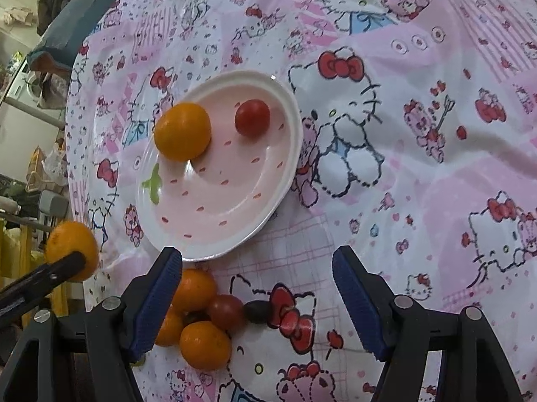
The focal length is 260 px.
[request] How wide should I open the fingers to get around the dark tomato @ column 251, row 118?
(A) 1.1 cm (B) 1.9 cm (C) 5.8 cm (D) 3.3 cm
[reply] D
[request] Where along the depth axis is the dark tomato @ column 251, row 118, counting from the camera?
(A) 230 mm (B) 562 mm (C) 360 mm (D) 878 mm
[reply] A
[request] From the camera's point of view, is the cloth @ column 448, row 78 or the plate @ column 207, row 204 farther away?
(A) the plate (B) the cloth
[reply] A
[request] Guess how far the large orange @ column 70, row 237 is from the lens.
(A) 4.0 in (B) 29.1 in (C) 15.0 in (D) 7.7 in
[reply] D
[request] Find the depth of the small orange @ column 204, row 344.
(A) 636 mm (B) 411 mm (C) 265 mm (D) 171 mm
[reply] D
